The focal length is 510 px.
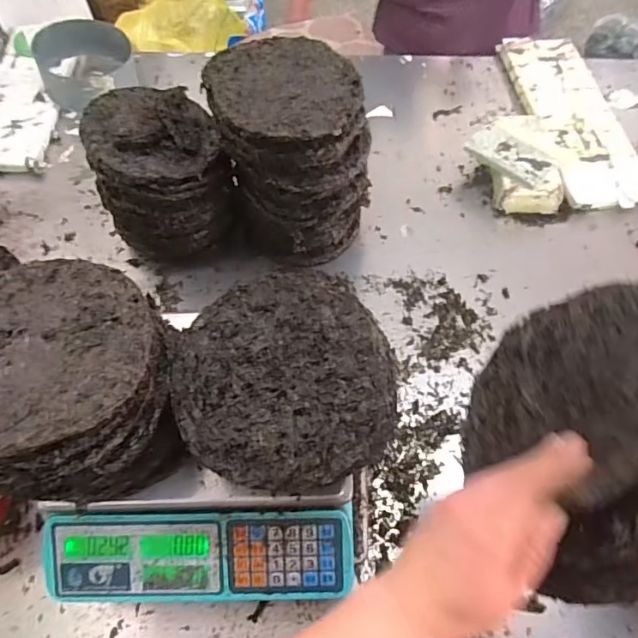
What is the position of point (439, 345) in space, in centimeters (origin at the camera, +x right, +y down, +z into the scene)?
(18.4, 4.0, 77.7)

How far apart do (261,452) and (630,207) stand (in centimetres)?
81.1

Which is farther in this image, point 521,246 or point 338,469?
point 521,246

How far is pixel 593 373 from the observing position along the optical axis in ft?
1.162

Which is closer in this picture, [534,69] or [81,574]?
[81,574]

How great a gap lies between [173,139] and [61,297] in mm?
329

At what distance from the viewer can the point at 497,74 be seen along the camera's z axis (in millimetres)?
1081

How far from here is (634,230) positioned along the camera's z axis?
87.9 cm

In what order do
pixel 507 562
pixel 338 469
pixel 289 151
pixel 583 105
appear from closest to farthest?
pixel 507 562
pixel 338 469
pixel 289 151
pixel 583 105

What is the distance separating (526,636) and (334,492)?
301 millimetres

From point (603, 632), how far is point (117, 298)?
65.5 centimetres

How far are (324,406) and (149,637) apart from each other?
0.386 meters

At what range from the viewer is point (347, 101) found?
655 mm

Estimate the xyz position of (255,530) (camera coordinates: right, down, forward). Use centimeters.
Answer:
(-6.7, 22.0, 52.9)

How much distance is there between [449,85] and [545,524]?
100.5cm

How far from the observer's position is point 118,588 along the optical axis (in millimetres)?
532

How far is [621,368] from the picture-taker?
1.089 ft

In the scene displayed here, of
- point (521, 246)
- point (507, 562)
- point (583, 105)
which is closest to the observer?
point (507, 562)

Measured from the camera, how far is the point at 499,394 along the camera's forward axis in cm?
43.7

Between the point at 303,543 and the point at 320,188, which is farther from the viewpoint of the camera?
the point at 320,188

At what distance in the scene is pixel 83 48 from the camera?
41.16 inches

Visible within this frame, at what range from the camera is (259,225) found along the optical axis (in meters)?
0.791

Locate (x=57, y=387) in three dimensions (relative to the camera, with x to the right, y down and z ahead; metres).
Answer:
(-0.222, 0.058, 0.431)
